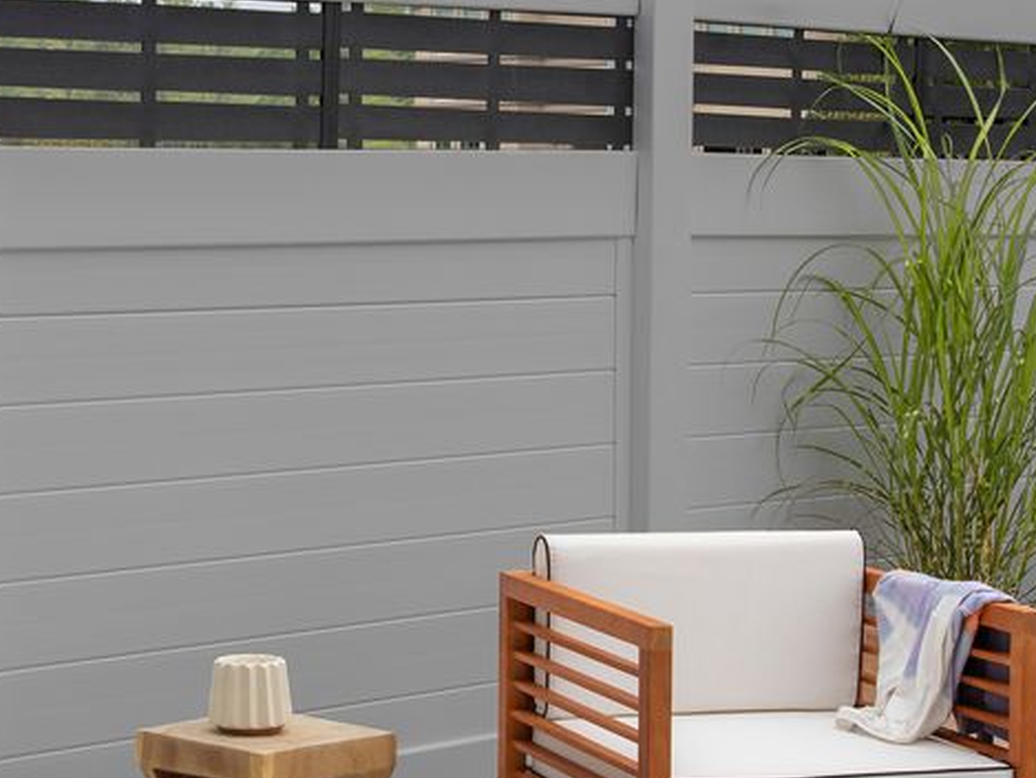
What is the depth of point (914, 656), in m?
4.273
